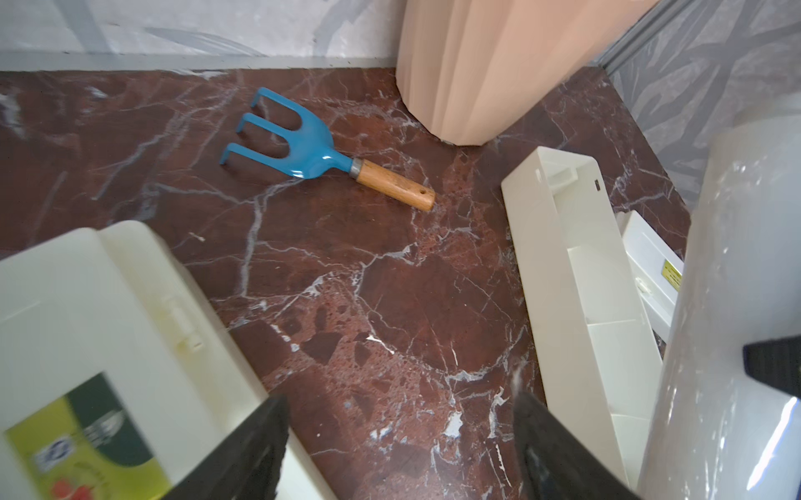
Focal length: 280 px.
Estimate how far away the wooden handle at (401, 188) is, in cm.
27.3
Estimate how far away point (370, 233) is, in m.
0.27
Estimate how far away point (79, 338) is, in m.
0.11
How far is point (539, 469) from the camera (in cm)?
7.8
